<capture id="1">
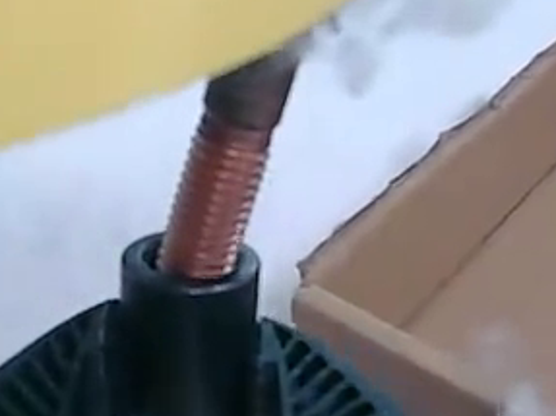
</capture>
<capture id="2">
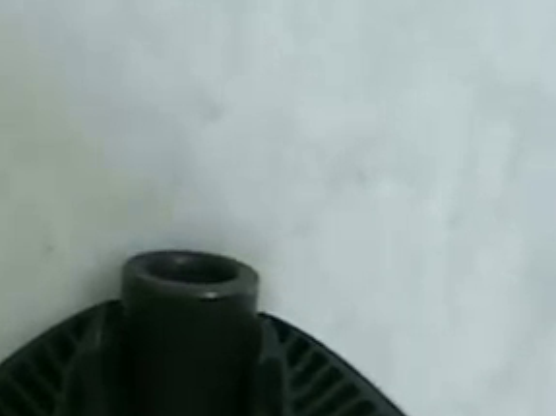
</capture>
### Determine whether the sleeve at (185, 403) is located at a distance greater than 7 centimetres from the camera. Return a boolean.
True

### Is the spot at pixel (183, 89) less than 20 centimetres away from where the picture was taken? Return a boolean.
True

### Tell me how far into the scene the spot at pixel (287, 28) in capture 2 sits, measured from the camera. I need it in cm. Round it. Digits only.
11

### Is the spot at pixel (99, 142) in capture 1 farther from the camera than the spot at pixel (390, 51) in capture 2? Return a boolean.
True

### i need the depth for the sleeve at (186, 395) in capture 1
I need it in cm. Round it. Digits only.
11

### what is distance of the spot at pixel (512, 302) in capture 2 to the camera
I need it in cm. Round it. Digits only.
13

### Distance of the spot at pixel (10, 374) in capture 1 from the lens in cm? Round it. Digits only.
11

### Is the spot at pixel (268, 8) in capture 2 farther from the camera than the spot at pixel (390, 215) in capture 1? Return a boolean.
False

